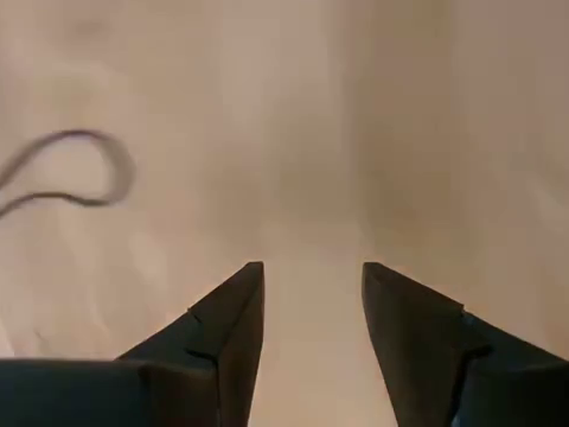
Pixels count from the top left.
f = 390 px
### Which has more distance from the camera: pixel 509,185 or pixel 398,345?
pixel 509,185

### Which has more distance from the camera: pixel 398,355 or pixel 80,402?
pixel 398,355

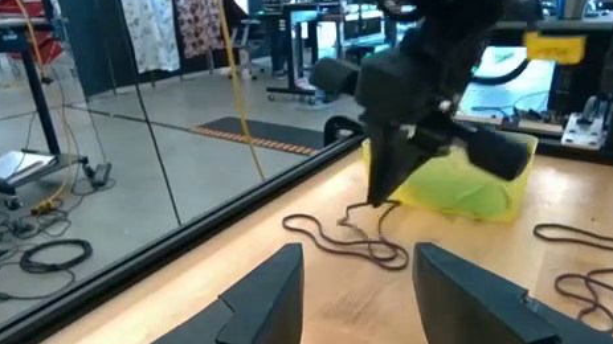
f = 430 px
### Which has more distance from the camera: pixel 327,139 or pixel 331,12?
pixel 331,12

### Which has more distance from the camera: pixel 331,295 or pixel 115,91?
pixel 115,91

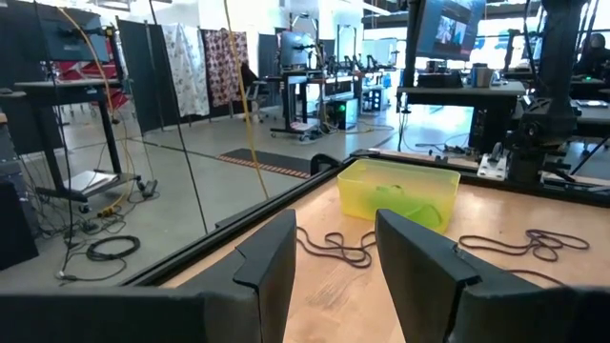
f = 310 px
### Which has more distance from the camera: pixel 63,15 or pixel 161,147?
pixel 161,147

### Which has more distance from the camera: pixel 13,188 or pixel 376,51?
pixel 376,51

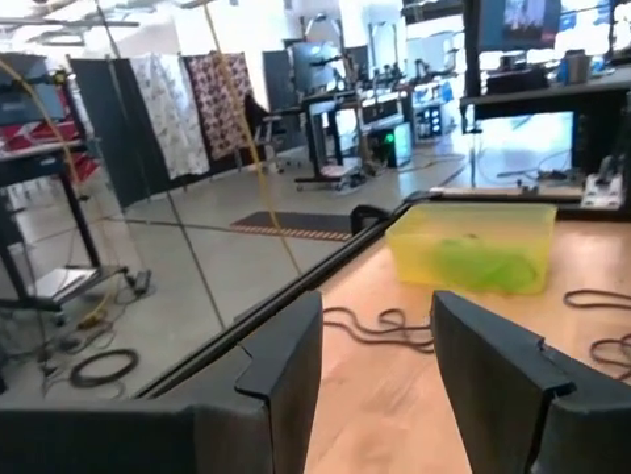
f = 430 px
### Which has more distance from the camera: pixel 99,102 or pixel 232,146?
pixel 232,146

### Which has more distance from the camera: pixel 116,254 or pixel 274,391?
pixel 116,254

